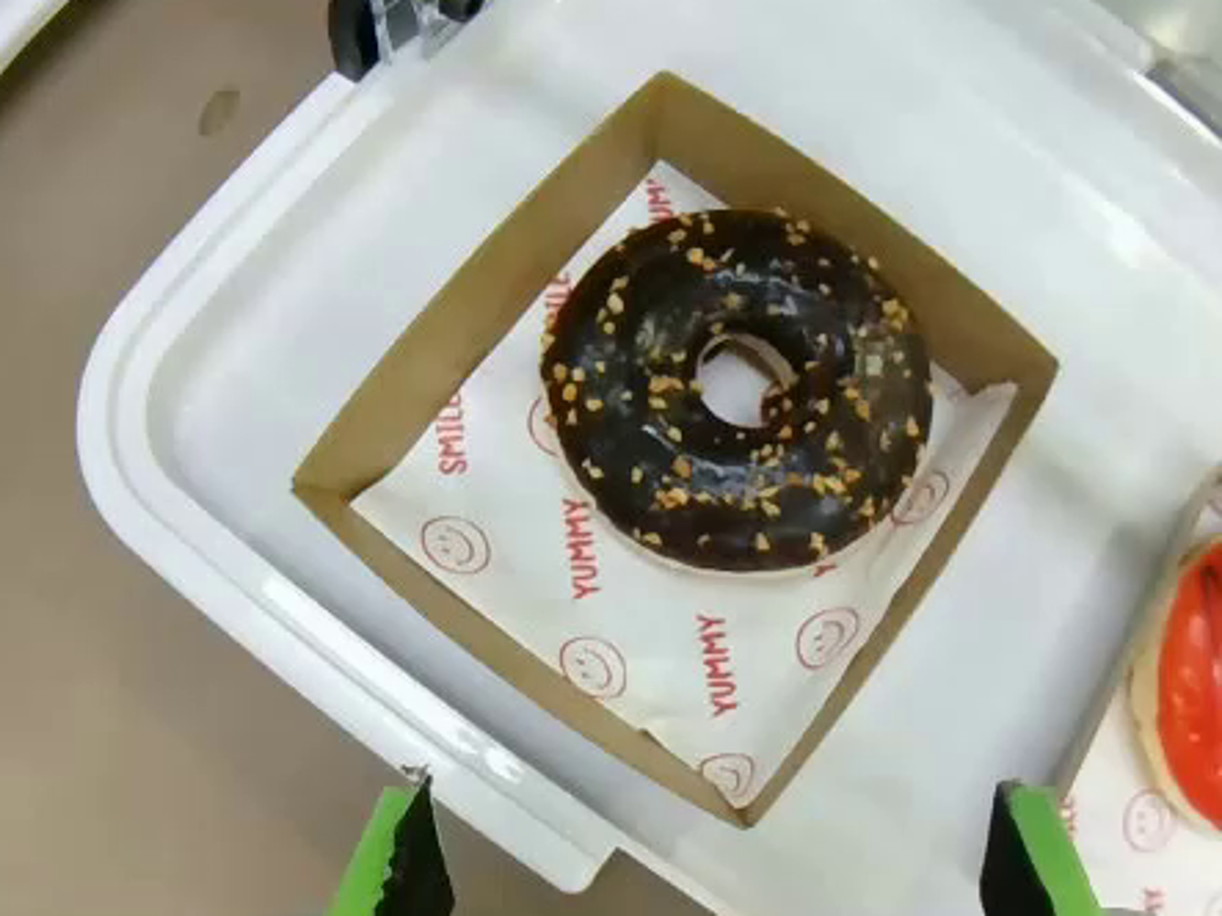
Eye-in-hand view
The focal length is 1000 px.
The depth at the tray at [922, 56] is 285 millimetres.
The z-distance from the camera to the chocolate donut at [713, 495] is 216 millimetres.
Width-wise, the chocolate donut at [713, 495] comes in at 88 millimetres.
